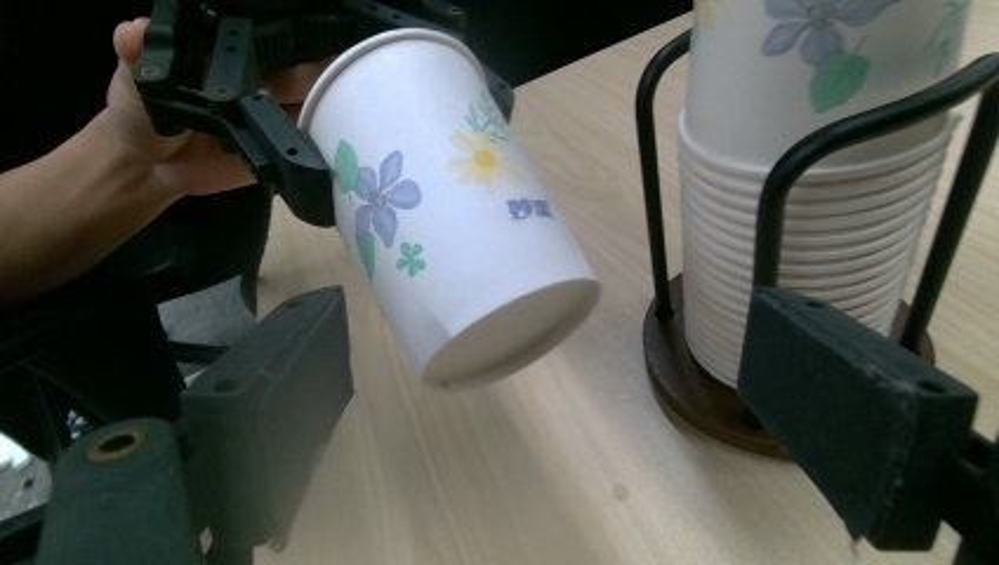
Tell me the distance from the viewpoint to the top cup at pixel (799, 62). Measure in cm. 11.9
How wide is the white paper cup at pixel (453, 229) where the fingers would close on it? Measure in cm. 5.0
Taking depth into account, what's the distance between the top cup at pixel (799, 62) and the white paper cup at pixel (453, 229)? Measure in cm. 9.0
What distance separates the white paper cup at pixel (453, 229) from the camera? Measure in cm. 11.5
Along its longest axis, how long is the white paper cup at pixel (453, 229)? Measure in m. 0.094
